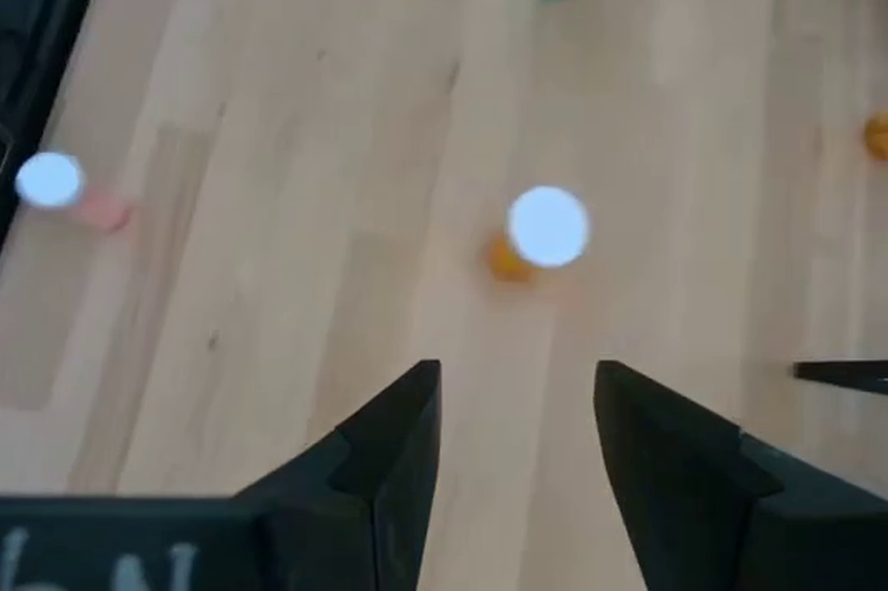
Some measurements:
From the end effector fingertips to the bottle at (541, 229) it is 193 mm.
